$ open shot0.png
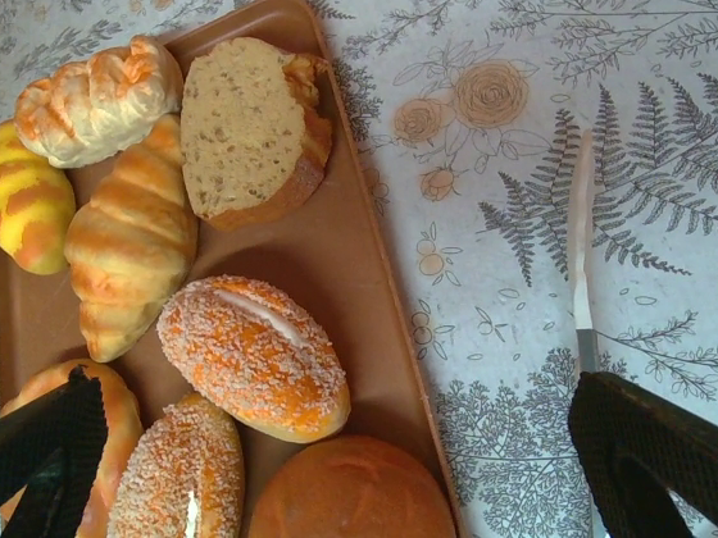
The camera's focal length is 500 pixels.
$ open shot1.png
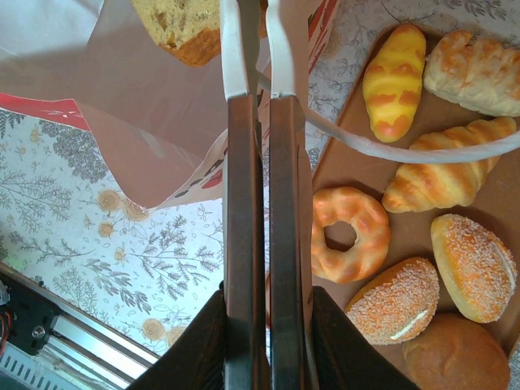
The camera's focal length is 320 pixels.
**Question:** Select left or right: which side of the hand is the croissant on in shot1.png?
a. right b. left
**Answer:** a

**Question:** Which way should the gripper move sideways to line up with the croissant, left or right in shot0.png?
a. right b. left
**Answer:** b

